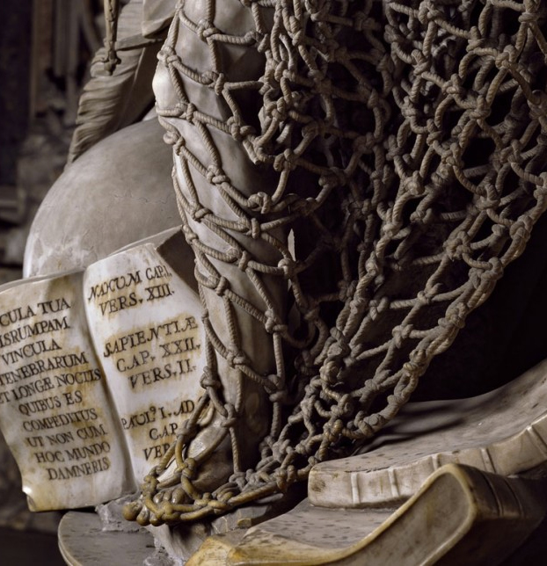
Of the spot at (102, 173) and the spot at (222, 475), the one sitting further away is the spot at (102, 173).
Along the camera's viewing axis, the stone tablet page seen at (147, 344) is 2.05 m out.
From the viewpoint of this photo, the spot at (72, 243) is 2.18 m away.
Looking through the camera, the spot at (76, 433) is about 2.15 m away.
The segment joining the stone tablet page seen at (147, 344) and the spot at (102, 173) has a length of 0.27 m.
